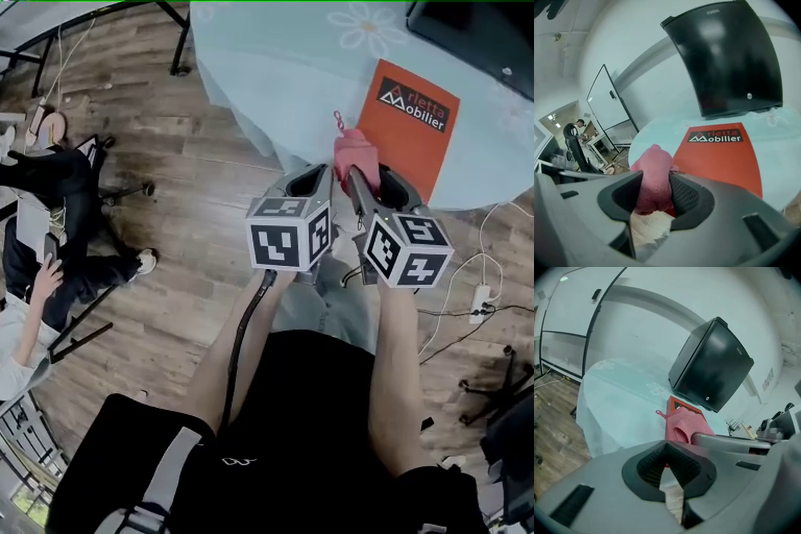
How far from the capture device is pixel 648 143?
367 mm

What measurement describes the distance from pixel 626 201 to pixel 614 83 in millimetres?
1502

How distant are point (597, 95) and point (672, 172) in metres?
1.684

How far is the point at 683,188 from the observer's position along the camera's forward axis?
0.072 metres

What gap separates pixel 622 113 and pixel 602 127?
1032mm

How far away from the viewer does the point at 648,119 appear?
4.066 ft

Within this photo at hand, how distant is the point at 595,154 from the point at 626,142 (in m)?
1.215

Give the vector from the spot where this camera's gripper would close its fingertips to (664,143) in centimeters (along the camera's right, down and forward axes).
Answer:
(0.9, -1.2, 21.1)

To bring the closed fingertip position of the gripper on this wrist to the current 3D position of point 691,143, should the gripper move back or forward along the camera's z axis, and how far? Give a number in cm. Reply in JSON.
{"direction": "forward", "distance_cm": 9.3}

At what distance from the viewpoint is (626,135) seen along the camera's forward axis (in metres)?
1.697

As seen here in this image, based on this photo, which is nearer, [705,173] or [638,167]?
[638,167]

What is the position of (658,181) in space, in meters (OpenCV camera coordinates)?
(-0.010, 0.061, 0.090)

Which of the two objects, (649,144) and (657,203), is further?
(649,144)

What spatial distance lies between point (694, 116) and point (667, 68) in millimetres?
734

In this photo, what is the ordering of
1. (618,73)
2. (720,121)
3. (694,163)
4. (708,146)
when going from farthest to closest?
(618,73)
(720,121)
(708,146)
(694,163)

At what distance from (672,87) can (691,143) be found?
0.868m

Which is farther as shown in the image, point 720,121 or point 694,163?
point 720,121

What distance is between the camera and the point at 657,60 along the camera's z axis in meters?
0.713

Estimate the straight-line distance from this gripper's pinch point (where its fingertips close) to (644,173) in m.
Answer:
0.013

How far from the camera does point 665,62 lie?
70.7 cm

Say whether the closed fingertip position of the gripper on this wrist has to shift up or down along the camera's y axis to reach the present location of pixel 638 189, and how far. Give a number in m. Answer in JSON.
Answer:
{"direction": "down", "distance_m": 0.021}

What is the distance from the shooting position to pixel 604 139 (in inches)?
85.07

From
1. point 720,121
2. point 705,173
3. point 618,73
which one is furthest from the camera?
point 618,73

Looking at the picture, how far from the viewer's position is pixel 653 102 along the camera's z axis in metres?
1.049

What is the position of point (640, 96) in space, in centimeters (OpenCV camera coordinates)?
(-38.8, -55.9, 105.0)

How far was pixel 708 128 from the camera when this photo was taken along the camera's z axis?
0.742ft

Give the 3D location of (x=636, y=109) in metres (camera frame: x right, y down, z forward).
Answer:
(-0.527, -0.405, 1.220)
